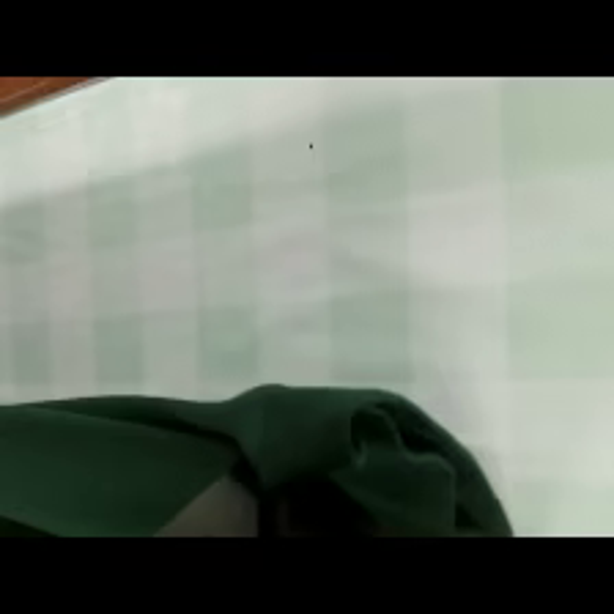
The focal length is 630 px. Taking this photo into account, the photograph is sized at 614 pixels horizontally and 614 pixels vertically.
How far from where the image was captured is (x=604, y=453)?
0.237 metres

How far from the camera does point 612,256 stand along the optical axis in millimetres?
232

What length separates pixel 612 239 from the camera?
0.761 feet

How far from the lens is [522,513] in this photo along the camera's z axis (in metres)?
0.252

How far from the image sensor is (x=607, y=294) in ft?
0.766
